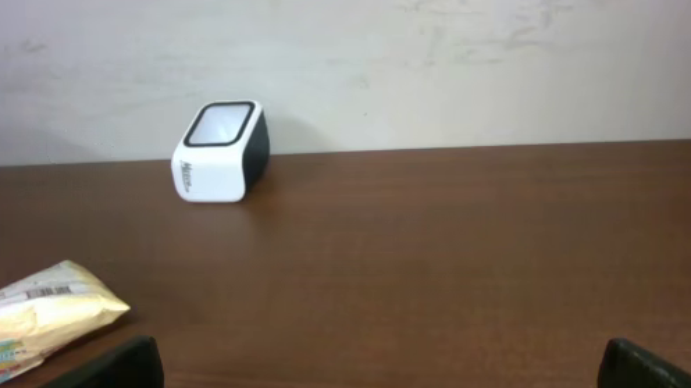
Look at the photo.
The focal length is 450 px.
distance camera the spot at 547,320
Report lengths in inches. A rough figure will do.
Around 13 in.

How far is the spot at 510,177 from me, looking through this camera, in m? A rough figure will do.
Around 0.52 m.

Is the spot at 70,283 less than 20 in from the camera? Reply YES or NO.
YES.

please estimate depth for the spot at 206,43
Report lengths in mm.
Around 607 mm.

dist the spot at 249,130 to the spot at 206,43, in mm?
Around 149 mm.

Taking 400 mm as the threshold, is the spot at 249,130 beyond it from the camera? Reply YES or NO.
YES.

